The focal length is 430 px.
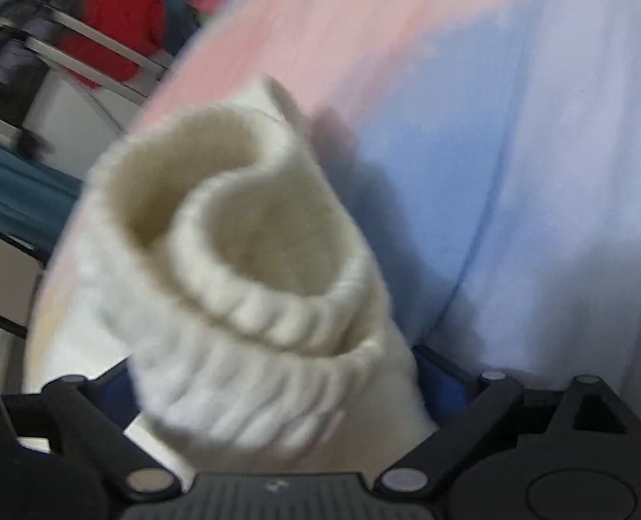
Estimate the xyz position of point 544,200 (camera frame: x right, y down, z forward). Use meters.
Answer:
(0.075, -0.020, 0.131)

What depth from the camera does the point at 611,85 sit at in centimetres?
12.5

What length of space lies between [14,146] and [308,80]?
6.487 feet

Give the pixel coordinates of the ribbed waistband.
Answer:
(248, 299)

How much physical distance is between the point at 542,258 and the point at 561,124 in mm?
52

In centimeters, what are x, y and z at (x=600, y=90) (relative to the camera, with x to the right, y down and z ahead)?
(10.5, -6.1, 12.7)

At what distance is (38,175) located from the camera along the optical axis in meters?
1.667

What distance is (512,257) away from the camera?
0.134m

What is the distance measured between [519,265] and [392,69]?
132 millimetres

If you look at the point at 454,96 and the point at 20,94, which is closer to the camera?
the point at 454,96

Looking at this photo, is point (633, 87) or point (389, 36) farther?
point (389, 36)

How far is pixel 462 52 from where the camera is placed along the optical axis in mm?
182

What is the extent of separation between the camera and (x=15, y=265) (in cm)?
137.8

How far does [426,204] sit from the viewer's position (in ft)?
0.549

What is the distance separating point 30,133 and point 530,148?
2.075 metres

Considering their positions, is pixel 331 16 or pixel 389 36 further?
pixel 331 16

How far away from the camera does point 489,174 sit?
0.495 ft

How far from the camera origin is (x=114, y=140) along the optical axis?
5.730 feet
